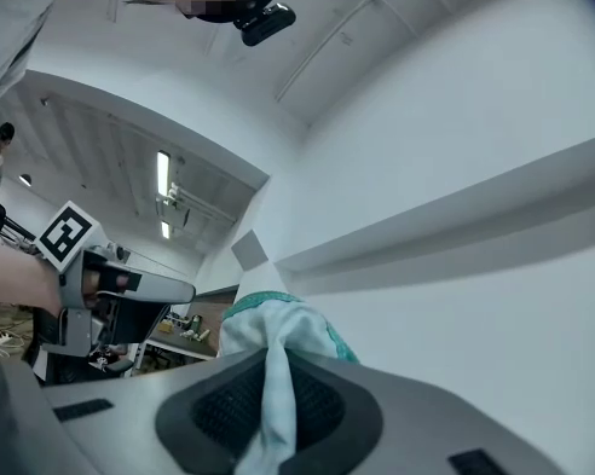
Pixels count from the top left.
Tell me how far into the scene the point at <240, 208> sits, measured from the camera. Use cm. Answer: 325.6cm
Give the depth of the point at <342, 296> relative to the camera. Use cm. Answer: 73.8cm
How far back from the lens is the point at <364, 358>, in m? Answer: 0.512m
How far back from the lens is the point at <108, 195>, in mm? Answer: 3778mm
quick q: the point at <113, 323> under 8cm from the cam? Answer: no
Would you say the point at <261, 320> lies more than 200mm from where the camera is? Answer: no
